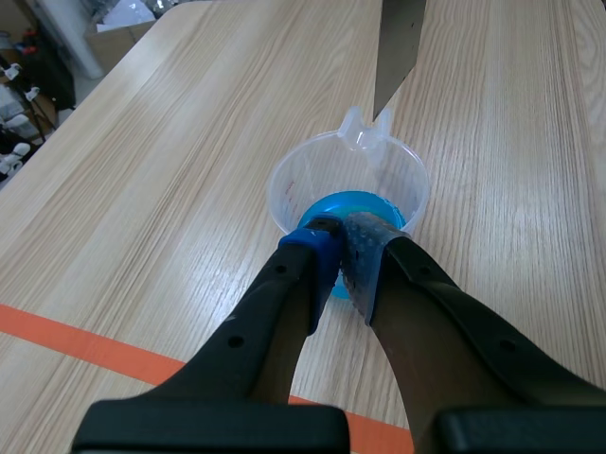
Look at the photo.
Question: how far is pixel column 93, row 380 from pixel column 540, row 214 in real life
Roughly is fine.
Answer: 351 mm.

Question: How far is pixel column 485, row 252 from where the picture was taken? Roughly is fine.
Answer: 272 mm.

Question: What's the depth of pixel column 41, row 137 in this frame? Roughly is fine.
Answer: 1630 mm.

Question: Please estimate how far pixel column 42, row 423 lies from pixel column 41, row 137. Roughly is fine.
Answer: 1792 mm.

Question: Are the camera and pixel column 540, row 214 less than 160 mm apart?
Answer: No.

Question: please estimate depth for pixel column 53, row 438
Roughly is fine.
Answer: 241 mm.

Question: In terms of distance to the camera, which is greater: pixel column 53, row 113 or pixel column 42, row 423?
Answer: Pixel column 53, row 113.

